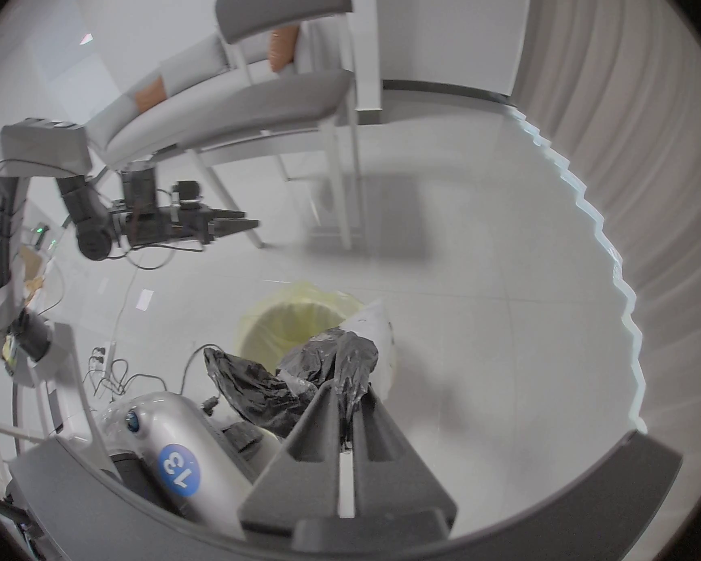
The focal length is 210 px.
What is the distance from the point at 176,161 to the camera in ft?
3.89

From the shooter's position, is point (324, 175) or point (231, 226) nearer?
point (231, 226)

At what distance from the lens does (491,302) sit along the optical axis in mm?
554

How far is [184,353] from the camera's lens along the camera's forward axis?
1.869ft

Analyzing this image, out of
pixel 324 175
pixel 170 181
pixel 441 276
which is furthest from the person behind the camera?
pixel 170 181

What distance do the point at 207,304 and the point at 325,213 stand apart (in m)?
0.54

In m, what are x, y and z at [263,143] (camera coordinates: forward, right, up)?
(0.358, -0.175, 0.278)

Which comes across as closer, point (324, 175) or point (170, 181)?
point (324, 175)

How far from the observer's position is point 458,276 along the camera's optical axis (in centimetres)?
60.1

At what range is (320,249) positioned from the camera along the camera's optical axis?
0.69 metres

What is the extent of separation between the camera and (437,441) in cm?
41.9

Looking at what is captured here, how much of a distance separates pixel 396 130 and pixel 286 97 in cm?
90.9

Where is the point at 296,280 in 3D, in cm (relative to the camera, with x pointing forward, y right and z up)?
(64.8, -16.9, -0.1)

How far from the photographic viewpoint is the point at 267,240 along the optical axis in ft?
2.41

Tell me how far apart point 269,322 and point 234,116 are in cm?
41.4

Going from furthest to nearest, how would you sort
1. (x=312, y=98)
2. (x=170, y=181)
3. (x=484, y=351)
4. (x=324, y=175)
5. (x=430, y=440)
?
(x=170, y=181)
(x=324, y=175)
(x=484, y=351)
(x=430, y=440)
(x=312, y=98)

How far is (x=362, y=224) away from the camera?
720 millimetres

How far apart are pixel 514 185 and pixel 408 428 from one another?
104.5 cm

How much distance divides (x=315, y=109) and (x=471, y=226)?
2.088 feet

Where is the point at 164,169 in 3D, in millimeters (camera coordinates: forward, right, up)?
(1163, -1455, 859)

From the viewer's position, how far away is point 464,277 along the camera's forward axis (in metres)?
0.60

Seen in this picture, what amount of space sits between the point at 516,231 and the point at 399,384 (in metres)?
0.68

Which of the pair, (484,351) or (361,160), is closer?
(484,351)
